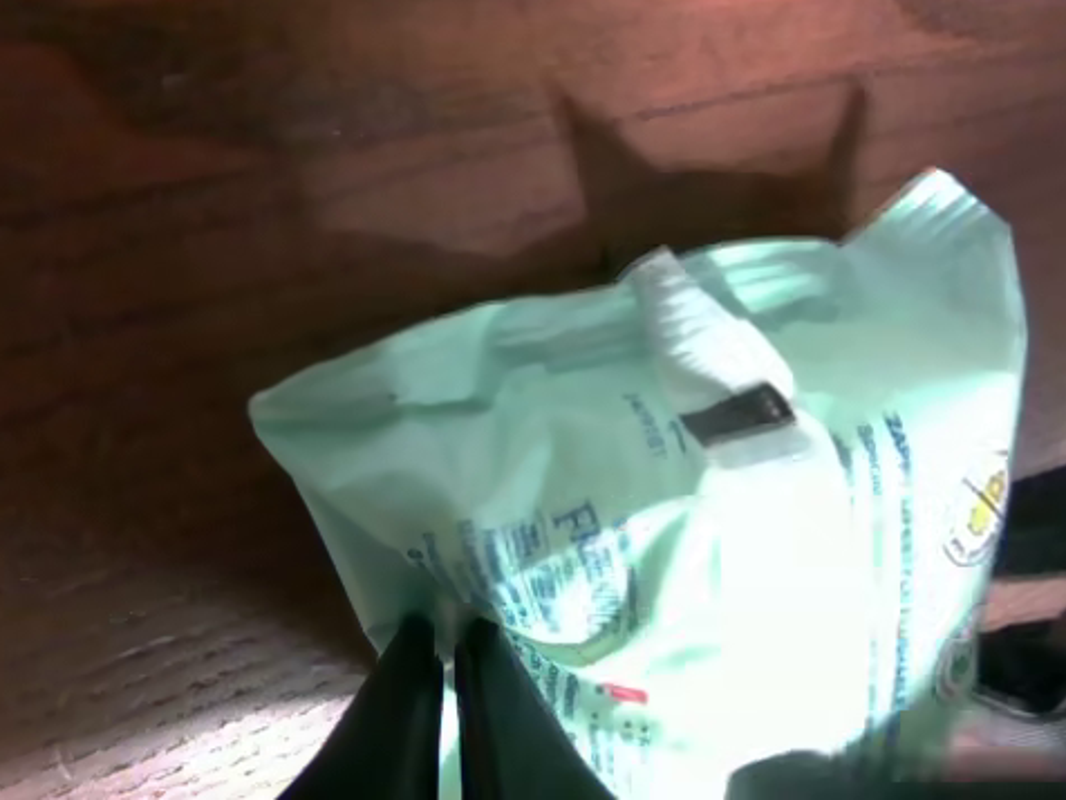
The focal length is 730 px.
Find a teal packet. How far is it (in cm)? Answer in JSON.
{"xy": [666, 464], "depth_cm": 7.4}
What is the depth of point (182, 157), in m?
0.06
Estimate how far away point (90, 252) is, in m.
0.06
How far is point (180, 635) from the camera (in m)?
0.08
